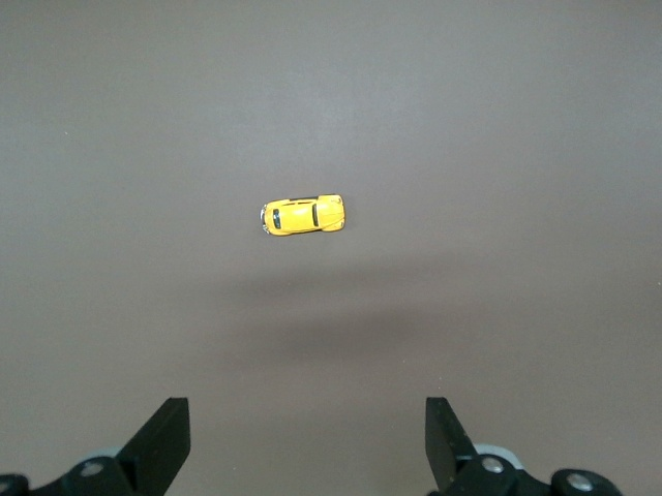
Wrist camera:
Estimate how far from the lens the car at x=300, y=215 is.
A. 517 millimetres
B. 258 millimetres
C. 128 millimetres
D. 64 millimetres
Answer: A.
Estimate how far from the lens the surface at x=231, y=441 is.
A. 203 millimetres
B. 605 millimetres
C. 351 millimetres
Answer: B.
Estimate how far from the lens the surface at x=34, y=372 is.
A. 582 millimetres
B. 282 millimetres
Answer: A.
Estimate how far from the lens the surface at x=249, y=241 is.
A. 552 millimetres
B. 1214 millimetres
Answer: A.
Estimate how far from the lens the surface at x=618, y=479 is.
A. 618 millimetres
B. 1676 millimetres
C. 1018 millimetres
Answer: A.
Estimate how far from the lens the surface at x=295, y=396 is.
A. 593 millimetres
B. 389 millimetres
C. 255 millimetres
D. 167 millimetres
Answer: A.
